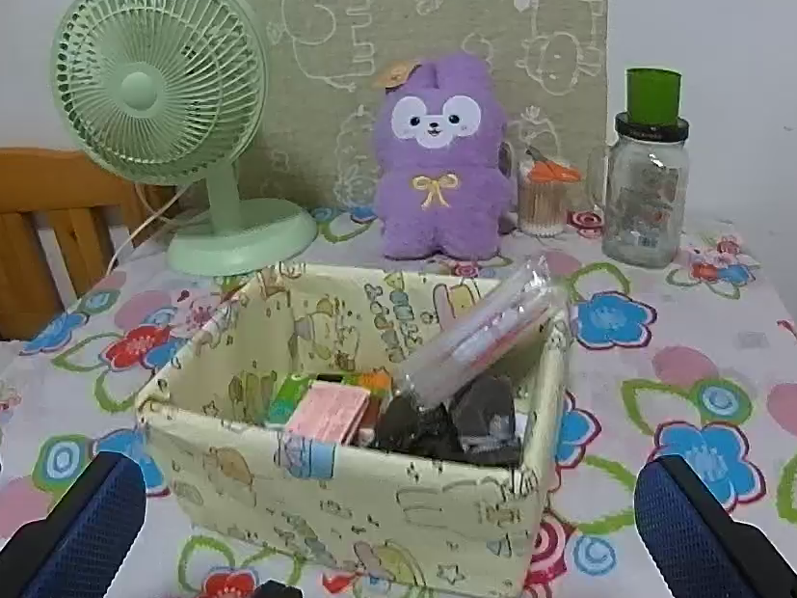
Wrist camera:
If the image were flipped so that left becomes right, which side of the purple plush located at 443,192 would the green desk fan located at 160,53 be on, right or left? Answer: Right.
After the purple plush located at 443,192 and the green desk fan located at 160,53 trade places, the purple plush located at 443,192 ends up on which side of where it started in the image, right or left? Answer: Left.
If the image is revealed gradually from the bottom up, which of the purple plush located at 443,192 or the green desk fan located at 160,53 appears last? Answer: The green desk fan.
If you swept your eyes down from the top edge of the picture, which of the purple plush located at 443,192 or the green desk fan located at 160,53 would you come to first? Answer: The green desk fan.
